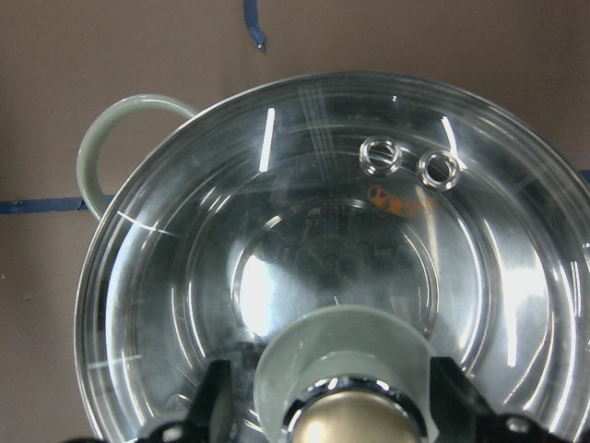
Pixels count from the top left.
Report the depth value at pixel column 454, row 47. Tell me briefly.

Looks like 29.5 centimetres.

Who's closer to the camera, pixel column 574, row 55 or pixel column 245, row 127? Tell me briefly.

Should be pixel column 245, row 127.

Find the distance between pixel column 33, row 65 and the camera. Answer in a sentence.

I'd say 31.0 centimetres.

depth from camera for pixel column 444, row 40
Answer in a sentence.

It's roughly 29.5 centimetres from the lens.

How far back from the lens is pixel column 135, row 359? Tell me briefly.

20.3 centimetres.

I want to know how far pixel column 222, row 305 is from the camera. Answer in a sentence.

It's about 27.1 centimetres away.

Distance of pixel column 135, row 359 relative to pixel column 454, row 47? Tell me briefly.

roughly 27.9 centimetres

